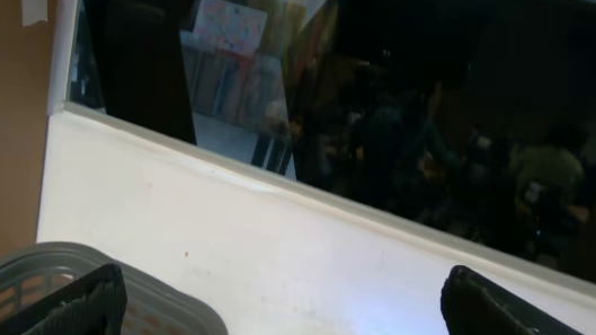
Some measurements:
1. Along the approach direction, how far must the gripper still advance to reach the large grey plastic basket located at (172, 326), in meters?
0.249 m
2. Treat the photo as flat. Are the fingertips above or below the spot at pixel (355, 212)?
below
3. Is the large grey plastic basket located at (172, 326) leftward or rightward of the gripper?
left
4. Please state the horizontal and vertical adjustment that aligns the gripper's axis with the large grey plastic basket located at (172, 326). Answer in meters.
left: 0.138 m and down: 0.325 m
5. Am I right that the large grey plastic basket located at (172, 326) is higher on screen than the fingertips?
no
